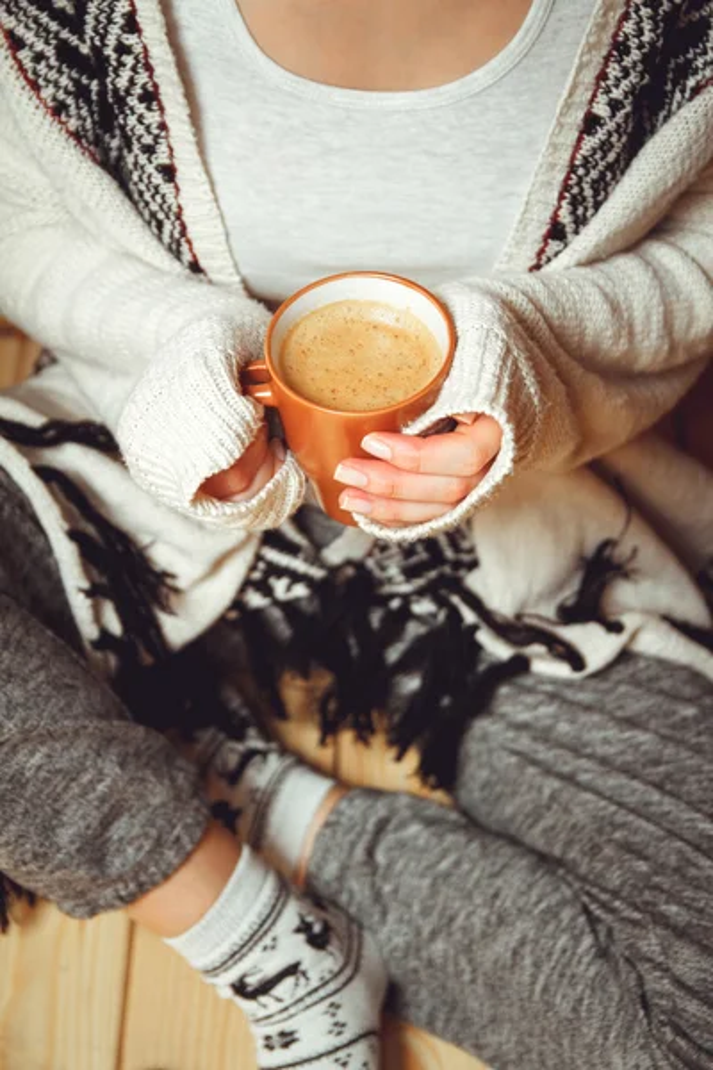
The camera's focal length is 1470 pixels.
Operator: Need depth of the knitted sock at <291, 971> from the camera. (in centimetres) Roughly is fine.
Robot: 81 cm
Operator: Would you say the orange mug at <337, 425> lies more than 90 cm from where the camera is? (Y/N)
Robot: N
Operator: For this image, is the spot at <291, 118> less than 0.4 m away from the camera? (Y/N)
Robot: N
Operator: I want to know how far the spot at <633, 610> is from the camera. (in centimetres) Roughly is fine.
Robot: 89 cm
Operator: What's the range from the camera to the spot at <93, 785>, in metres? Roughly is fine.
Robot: 0.75 m
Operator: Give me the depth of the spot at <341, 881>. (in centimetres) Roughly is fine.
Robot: 89 cm
